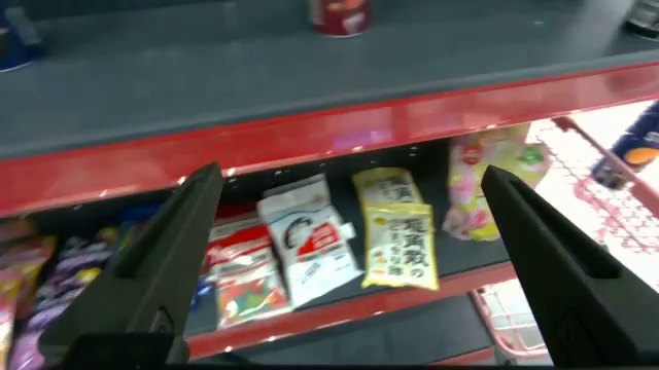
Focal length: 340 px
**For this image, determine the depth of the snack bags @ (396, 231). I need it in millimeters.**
The depth is 666 millimeters.

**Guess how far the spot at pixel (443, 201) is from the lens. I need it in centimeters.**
Depth: 74.2 centimeters.

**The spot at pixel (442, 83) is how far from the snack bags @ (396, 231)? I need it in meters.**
Somewhere around 0.413 meters.

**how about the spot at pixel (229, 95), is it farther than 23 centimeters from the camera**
Yep

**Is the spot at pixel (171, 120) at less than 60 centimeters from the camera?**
Yep

